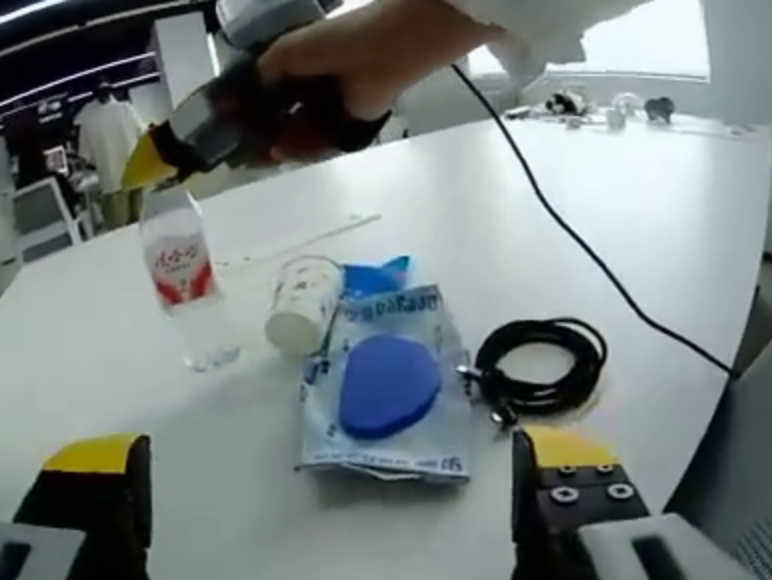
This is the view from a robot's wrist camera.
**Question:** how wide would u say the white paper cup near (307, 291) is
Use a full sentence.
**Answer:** Side to side, the width of the white paper cup near (307, 291) is about 0.056 m.

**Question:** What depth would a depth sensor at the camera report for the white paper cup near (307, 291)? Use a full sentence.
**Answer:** The distance from the camera to the white paper cup near (307, 291) comes out to 0.373 m.

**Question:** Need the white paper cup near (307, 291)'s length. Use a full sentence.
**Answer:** Tip to tip, the white paper cup near (307, 291) measures about 0.095 m.

